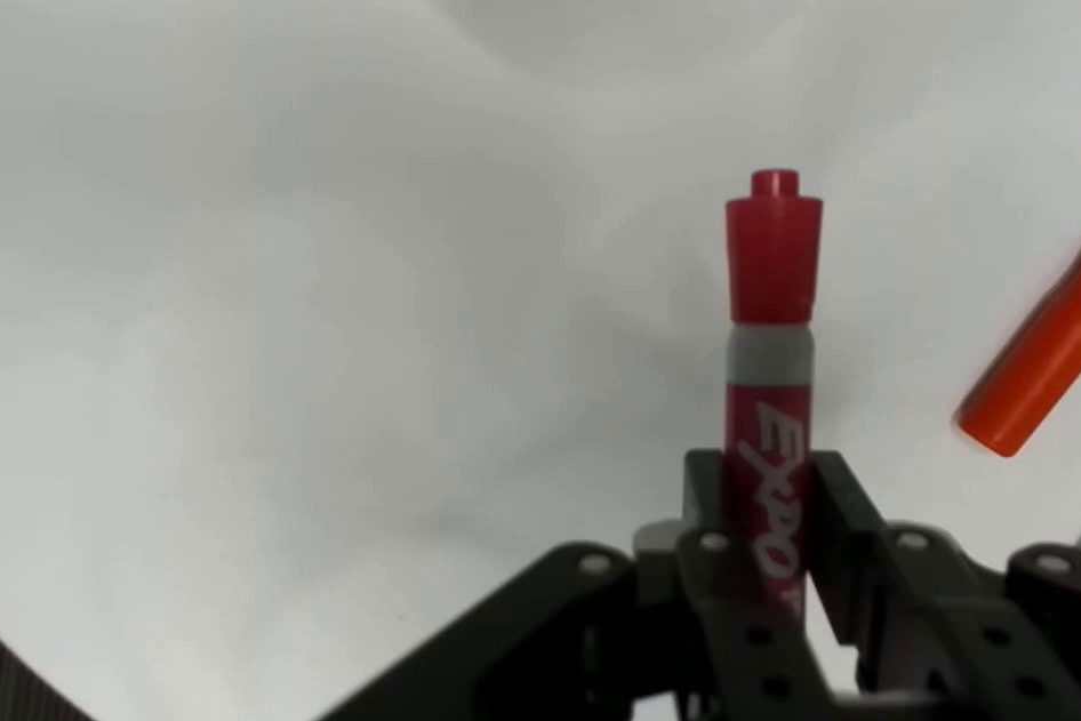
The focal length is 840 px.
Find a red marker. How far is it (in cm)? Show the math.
Position in the image: (774, 269)
Edges: (726, 391), (811, 395)
Size in the image = sqrt((811 - 726)^2 + (395 - 391)^2) = 85 px
True size: about 1.6 cm
Depth = focal length * true size / size in the image = 840 * 1.6 / 85 = 15.8 cm
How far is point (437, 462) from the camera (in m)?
0.289
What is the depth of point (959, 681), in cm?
9.2
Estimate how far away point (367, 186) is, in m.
0.257
